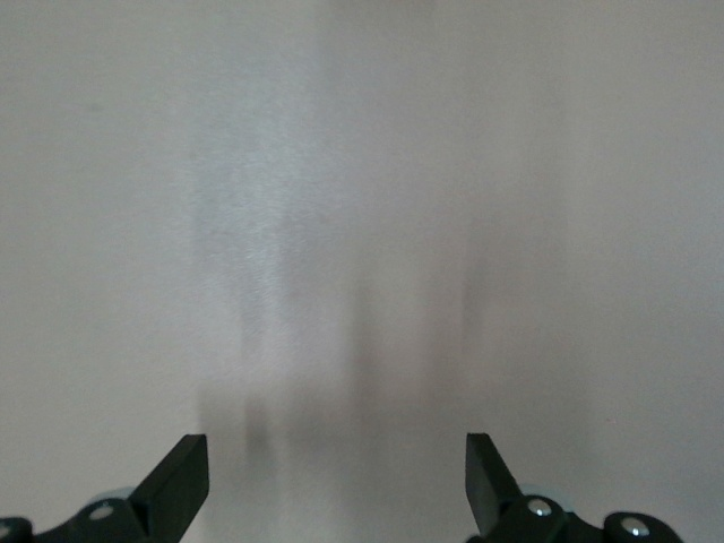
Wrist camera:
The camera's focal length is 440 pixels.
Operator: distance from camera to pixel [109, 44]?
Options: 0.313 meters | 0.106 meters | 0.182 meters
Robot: 0.182 meters
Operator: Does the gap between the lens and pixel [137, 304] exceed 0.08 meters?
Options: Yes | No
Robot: Yes
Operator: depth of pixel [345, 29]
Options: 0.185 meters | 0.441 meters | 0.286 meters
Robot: 0.185 meters
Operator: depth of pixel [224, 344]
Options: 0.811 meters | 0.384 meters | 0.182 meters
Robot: 0.182 meters
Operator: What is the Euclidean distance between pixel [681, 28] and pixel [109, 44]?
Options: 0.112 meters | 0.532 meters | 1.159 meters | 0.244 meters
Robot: 0.244 meters
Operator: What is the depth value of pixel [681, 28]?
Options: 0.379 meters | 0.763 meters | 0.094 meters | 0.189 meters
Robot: 0.189 meters
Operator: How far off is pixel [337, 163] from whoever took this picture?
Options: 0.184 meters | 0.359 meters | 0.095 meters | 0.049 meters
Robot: 0.184 meters
